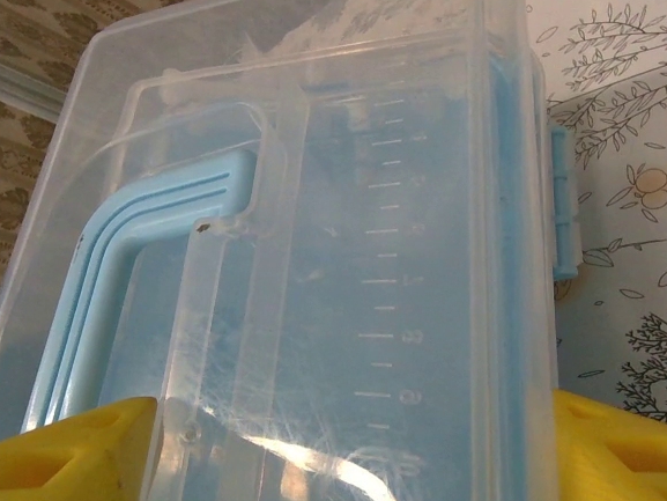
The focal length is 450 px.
**Question:** What depth would a depth sensor at the camera report for point (645,289)?
1: 15 cm
2: 21 cm
**Answer:** 1

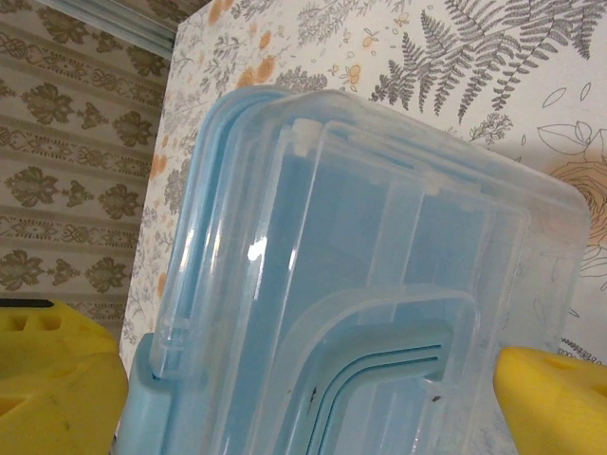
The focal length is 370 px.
**Question:** What depth would a depth sensor at the camera report for point (531,380)?
1: 8 cm
2: 35 cm
3: 17 cm
**Answer:** 1

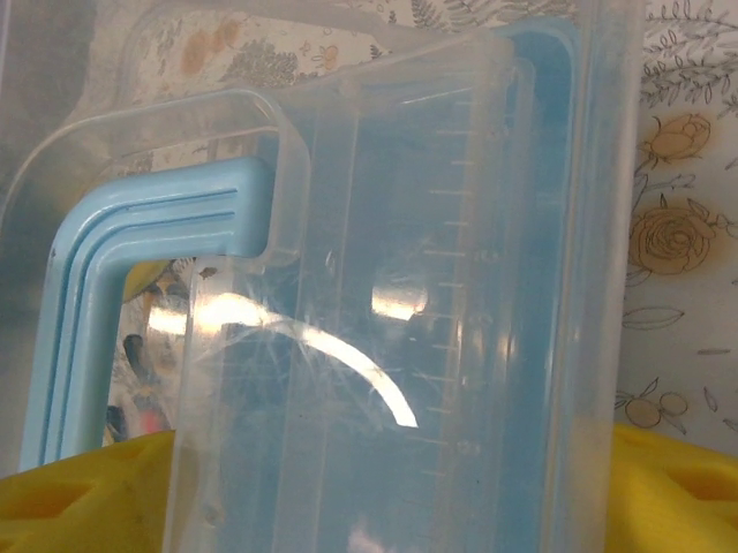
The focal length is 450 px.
**Question:** What depth would a depth sensor at the camera report for point (663,278)?
1: 30 cm
2: 17 cm
**Answer:** 2

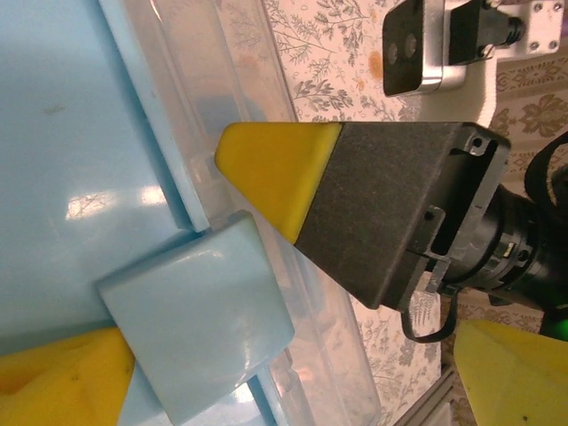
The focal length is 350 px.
**Question:** What depth would a depth sensor at the camera report for point (212,175)?
1: 1 cm
2: 3 cm
3: 5 cm
4: 11 cm
**Answer:** 4

